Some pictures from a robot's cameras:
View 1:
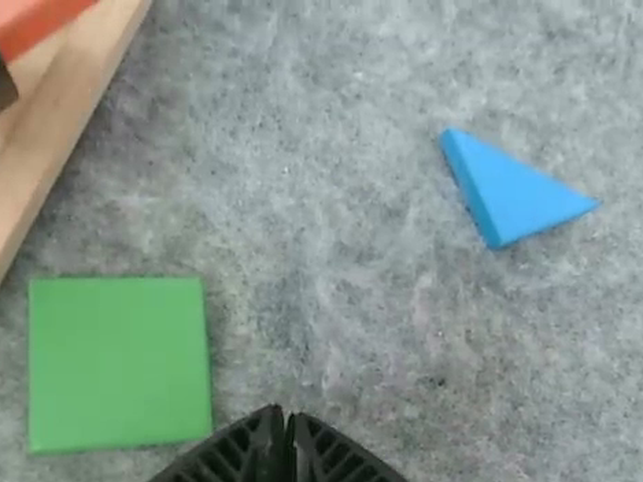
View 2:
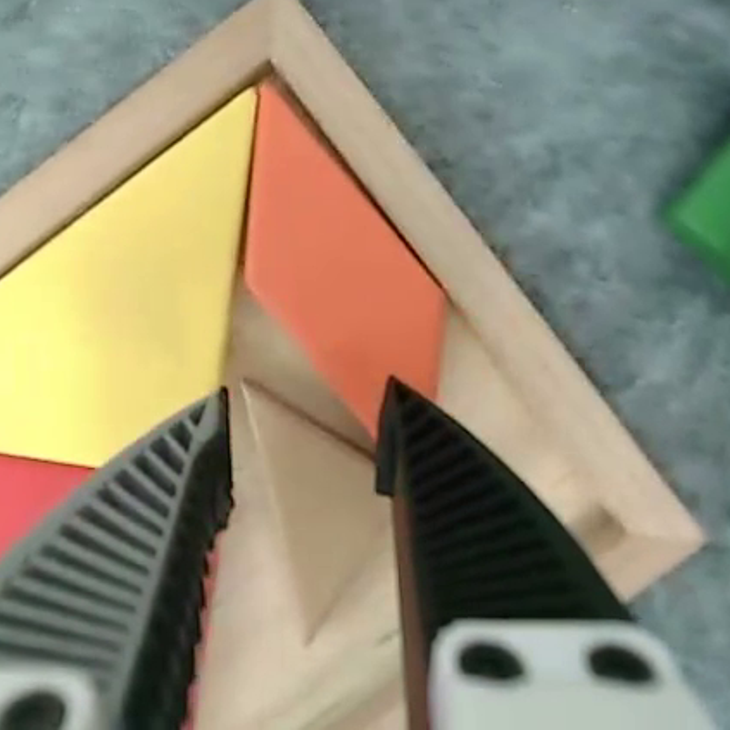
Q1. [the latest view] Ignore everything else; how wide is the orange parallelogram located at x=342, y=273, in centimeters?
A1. around 2.4 cm

